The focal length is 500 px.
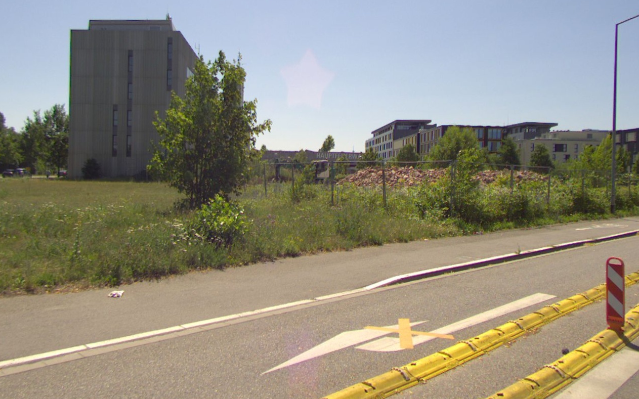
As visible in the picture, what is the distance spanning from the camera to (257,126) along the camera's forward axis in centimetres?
1646

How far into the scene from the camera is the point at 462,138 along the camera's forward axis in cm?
7387

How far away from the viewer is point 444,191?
15.7 metres

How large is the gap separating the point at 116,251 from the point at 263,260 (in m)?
2.48

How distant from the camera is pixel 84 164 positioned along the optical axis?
7214 cm

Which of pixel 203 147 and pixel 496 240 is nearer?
pixel 496 240

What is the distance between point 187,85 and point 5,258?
10332 millimetres

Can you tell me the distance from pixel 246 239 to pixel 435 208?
707cm

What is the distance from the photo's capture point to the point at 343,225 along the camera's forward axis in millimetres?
11307

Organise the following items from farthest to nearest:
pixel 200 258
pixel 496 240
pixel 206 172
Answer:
pixel 206 172 > pixel 496 240 > pixel 200 258

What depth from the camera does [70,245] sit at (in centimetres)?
772

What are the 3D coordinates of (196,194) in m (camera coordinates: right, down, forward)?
(-3.99, -0.15, 15.94)

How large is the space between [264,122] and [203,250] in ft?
29.7

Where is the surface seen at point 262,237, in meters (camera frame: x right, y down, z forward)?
(-1.04, 0.66, 8.96)

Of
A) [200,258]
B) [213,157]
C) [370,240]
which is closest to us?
[200,258]

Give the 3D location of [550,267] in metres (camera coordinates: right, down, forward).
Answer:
(4.10, 1.16, 9.55)

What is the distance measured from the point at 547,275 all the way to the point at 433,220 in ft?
18.1

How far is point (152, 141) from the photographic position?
52.5 ft

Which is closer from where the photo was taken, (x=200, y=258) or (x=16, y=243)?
(x=200, y=258)

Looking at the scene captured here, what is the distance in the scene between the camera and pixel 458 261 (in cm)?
939

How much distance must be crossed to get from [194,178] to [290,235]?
29.0ft

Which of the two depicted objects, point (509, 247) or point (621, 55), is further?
point (621, 55)

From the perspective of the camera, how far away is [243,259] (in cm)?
844
